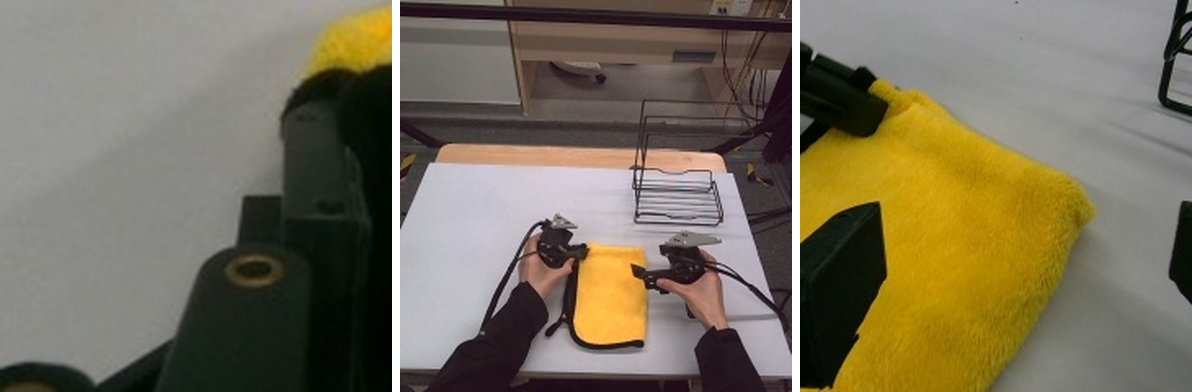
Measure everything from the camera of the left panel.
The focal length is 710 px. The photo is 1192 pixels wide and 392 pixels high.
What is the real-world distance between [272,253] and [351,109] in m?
0.027

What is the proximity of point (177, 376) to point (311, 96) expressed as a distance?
2.27 inches

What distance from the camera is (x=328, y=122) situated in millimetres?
94

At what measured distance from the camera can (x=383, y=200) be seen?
0.292 ft

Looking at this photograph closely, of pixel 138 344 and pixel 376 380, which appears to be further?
pixel 138 344

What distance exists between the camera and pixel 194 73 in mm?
133

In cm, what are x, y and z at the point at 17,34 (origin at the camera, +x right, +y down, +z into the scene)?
(-3.2, -3.0, 13.4)

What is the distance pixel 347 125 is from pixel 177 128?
0.044m

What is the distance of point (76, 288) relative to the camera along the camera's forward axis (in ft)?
0.386

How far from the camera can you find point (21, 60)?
13.2 cm

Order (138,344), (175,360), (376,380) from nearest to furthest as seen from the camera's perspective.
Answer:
1. (175,360)
2. (376,380)
3. (138,344)

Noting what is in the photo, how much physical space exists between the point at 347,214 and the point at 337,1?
7.9 cm

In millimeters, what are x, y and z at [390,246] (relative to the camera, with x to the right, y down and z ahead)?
(25, 6, 88)

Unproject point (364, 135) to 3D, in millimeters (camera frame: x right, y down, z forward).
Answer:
(22, -8, 90)

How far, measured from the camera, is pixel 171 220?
12.2cm

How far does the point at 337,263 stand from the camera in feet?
0.250

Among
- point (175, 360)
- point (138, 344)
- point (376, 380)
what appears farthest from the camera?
point (138, 344)

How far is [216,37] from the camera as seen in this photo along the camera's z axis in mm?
136

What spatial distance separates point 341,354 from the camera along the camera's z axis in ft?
0.261

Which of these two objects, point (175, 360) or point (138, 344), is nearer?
point (175, 360)

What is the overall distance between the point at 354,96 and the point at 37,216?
0.057 metres
